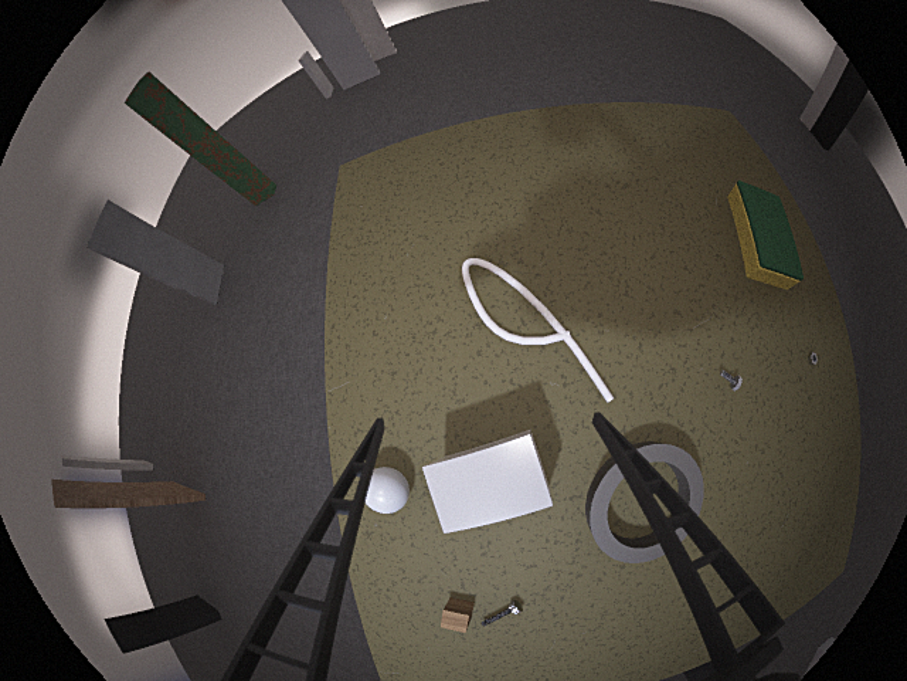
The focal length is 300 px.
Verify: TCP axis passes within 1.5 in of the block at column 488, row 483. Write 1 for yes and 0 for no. 0
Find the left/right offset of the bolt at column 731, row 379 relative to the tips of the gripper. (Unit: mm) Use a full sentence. The side-to-side move that centers the gripper on the bolt at column 731, row 379 is 237 mm to the right.
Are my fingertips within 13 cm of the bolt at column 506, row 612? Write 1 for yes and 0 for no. 0
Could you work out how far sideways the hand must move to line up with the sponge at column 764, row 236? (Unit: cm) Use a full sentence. The arm's lateral step to align the jaws with the sponge at column 764, row 236 is 31.0 cm to the right.
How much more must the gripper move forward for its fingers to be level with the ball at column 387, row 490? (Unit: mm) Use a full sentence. The approach depth from the fingertips to the ball at column 387, row 490 is about 56 mm.
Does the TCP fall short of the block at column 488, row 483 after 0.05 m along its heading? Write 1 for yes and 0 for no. 0
